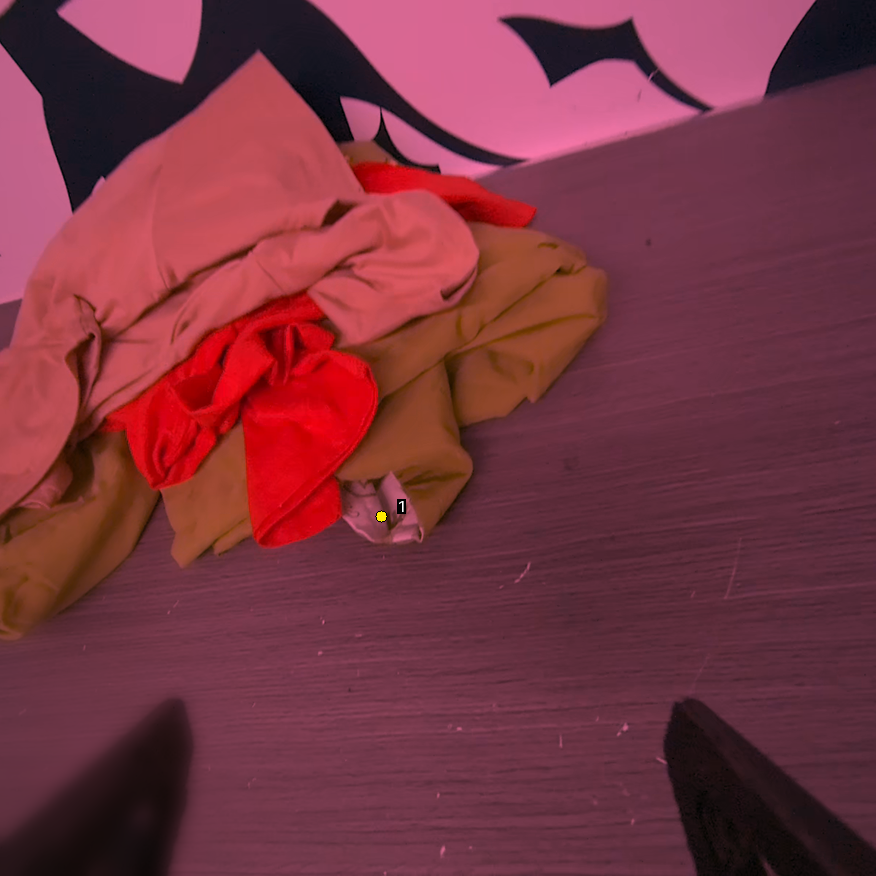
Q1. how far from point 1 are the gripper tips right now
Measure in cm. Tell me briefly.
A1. The distance separating point 1 from the fingertips is 16.4 cm.

